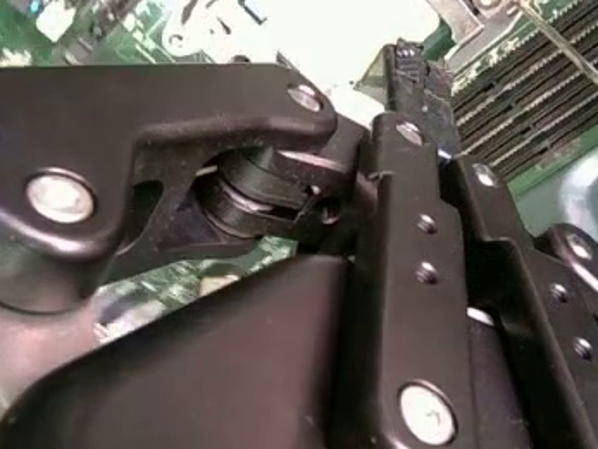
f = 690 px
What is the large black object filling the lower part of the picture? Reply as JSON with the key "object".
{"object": "robot hand"}
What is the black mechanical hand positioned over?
The black mechanical hand is over a green circuit board.
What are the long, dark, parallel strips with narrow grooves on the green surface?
They look like a row of memory slots on a circuit board.
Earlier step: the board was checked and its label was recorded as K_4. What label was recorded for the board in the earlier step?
K_4
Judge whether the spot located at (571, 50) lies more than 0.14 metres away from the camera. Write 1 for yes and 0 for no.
1
